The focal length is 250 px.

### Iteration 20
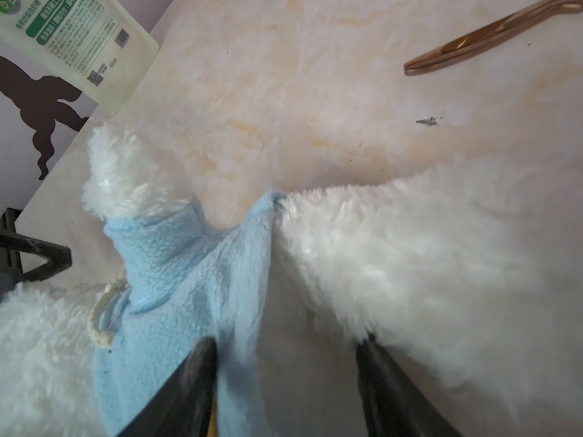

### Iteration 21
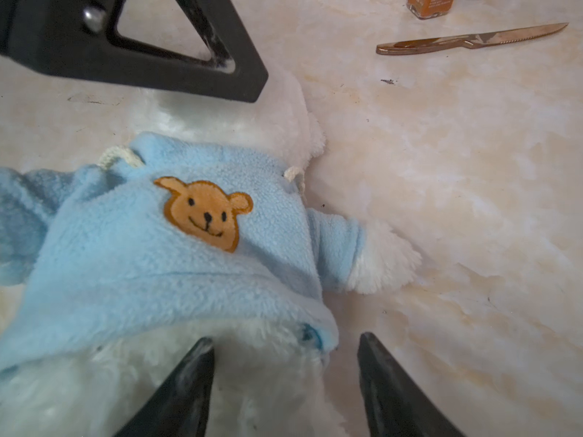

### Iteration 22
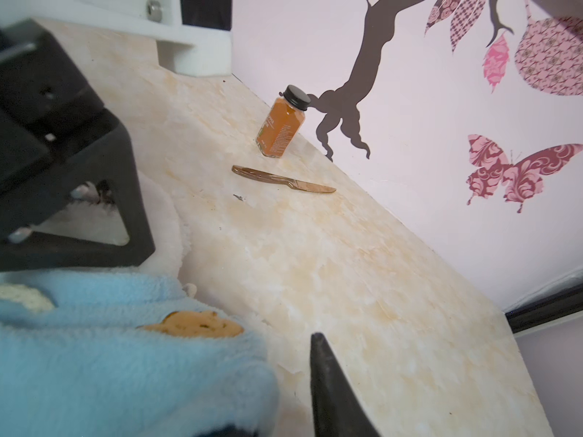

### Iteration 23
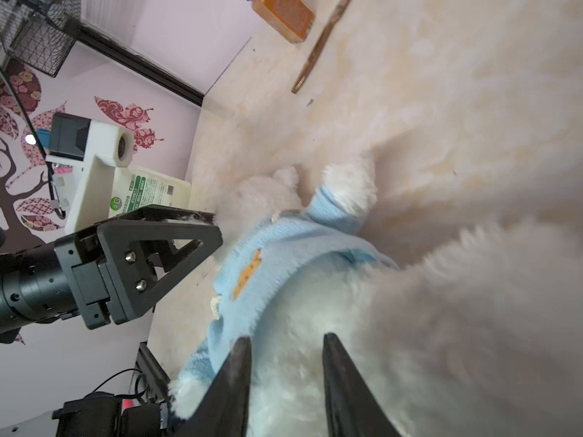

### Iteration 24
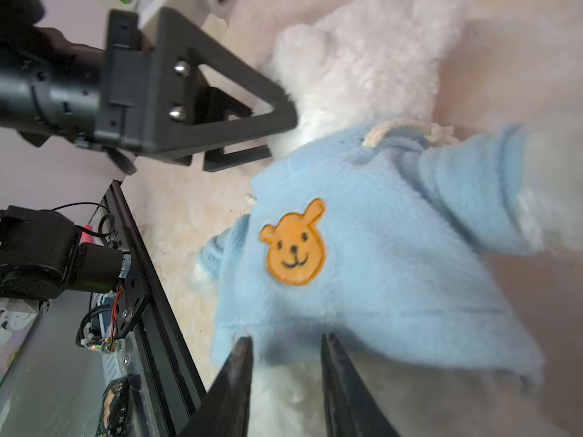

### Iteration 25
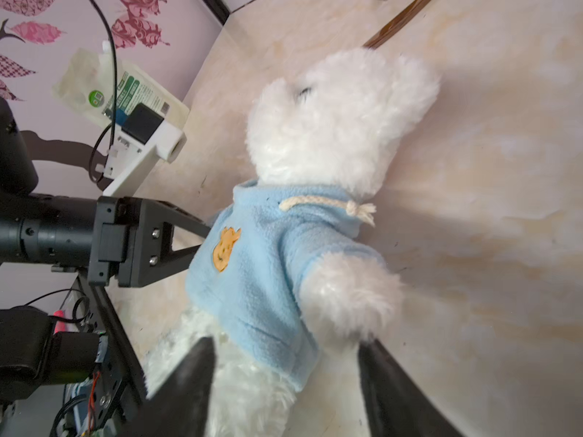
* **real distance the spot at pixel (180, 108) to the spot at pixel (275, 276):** 21.3 inches
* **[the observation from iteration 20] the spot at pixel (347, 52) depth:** 9.1 inches
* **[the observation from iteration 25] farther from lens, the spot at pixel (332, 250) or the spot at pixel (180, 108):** the spot at pixel (180, 108)
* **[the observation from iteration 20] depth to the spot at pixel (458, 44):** 7.2 inches
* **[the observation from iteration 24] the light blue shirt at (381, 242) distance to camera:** 3.8 inches
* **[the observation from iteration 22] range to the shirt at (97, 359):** 3.4 inches
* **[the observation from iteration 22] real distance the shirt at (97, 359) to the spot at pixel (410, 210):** 24.3 inches
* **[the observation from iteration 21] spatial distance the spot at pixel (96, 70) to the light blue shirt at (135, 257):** 2.3 inches
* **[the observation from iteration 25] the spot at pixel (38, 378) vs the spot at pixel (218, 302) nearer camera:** the spot at pixel (218, 302)
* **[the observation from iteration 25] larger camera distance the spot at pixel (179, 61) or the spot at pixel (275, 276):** the spot at pixel (179, 61)
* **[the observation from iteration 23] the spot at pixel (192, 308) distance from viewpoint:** 18.2 inches
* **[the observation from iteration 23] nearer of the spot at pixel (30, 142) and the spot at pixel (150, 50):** the spot at pixel (30, 142)
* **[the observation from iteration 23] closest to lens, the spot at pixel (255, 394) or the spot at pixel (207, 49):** the spot at pixel (255, 394)
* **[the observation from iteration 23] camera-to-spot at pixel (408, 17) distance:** 9.0 inches
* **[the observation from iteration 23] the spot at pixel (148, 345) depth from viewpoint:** 24.2 inches
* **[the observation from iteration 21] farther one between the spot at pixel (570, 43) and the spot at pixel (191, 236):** the spot at pixel (570, 43)
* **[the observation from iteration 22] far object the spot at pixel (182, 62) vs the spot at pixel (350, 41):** the spot at pixel (350, 41)
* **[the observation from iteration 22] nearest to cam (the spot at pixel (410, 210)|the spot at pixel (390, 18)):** the spot at pixel (390, 18)
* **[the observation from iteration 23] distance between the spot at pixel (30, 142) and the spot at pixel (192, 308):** 22.0 inches
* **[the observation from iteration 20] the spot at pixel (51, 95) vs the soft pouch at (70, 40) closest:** the soft pouch at (70, 40)
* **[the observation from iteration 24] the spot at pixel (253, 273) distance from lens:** 4.8 inches
